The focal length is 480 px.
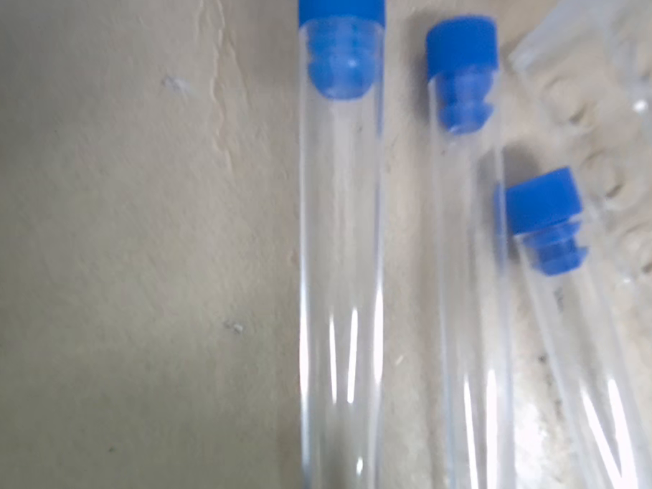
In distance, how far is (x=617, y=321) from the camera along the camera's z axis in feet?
0.368

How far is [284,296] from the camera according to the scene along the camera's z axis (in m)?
0.111

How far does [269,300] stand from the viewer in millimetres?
111

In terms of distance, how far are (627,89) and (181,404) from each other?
0.411 feet

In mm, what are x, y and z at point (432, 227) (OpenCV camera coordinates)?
(25, -4, 112)

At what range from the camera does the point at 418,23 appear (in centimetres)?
11.4

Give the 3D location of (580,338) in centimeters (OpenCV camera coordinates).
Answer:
(6.1, 2.1, 11.2)

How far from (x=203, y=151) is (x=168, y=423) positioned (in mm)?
58

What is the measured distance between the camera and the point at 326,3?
0.094 metres

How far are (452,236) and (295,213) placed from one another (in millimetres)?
37

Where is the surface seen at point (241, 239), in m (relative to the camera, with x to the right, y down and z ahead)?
(-0.019, -0.001, 0.111)

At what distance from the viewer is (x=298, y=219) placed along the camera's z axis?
112 millimetres

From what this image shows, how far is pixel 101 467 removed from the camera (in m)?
0.109

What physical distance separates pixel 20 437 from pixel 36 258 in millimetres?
37

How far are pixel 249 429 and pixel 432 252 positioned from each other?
0.057 m

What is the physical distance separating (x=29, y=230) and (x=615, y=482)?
0.146m

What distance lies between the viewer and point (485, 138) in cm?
11.2

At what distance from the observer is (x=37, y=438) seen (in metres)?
0.109
